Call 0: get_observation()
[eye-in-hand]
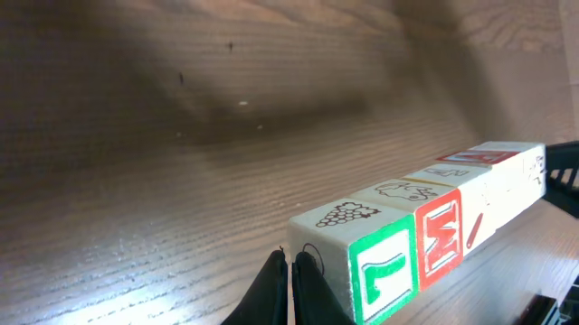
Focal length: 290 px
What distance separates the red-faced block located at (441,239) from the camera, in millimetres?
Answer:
105 mm
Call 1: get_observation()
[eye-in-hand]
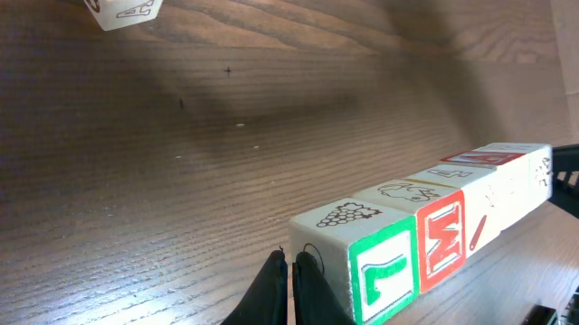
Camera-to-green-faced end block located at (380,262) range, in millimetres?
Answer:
86 mm
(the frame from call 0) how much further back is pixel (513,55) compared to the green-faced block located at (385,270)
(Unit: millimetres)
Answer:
382 mm
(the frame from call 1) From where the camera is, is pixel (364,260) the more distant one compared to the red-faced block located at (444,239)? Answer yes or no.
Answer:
no
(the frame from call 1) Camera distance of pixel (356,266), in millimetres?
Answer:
81 mm
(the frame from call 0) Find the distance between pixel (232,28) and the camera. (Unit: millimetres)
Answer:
179 mm
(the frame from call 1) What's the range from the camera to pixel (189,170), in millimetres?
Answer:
170 mm
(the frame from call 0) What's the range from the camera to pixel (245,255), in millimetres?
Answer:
177 mm
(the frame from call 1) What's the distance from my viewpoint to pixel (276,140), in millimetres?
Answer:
206 mm
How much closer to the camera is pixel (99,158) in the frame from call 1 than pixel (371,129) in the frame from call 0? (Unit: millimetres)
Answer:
107 mm
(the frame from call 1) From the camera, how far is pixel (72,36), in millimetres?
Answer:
142 mm
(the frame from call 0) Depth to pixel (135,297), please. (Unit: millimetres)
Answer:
142 mm
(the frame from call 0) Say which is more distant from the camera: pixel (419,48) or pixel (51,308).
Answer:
pixel (419,48)
